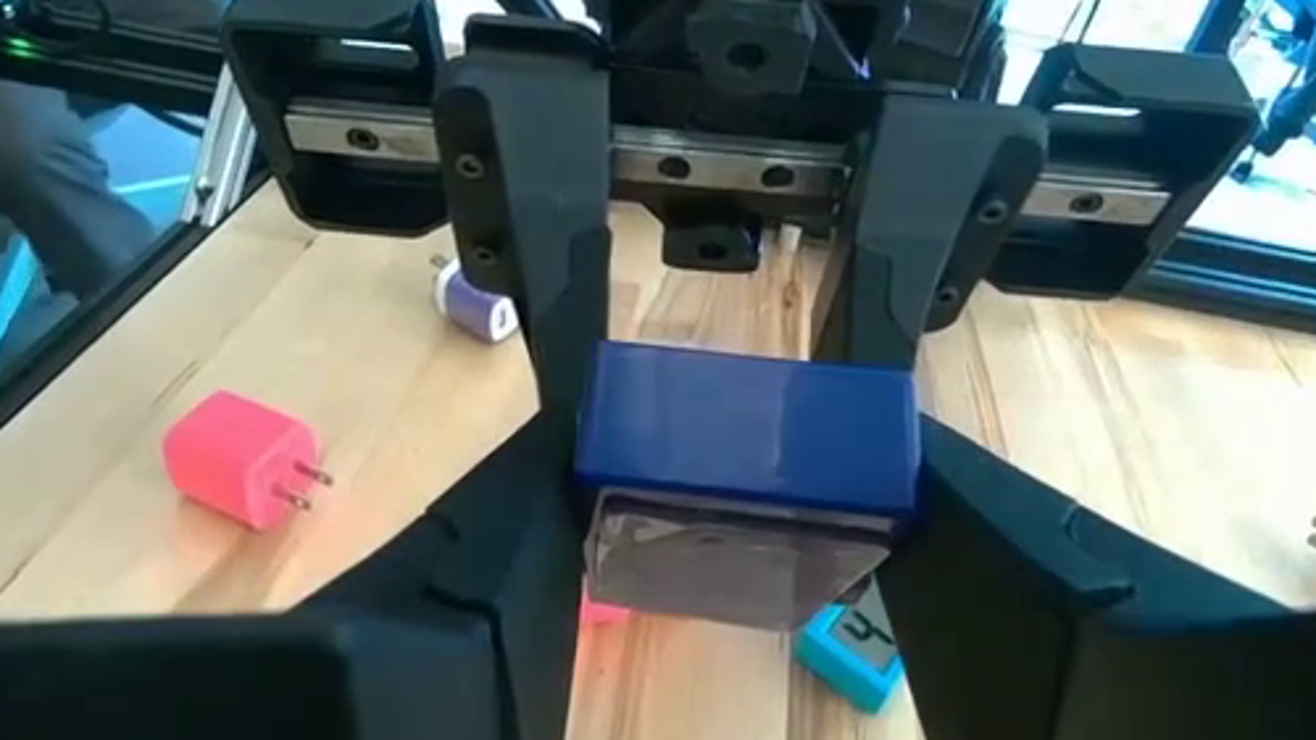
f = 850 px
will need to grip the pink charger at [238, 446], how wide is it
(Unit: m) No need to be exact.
about 0.05 metres

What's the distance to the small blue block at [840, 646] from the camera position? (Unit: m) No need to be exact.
about 0.29 metres

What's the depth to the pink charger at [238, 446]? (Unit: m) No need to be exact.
about 0.30 metres

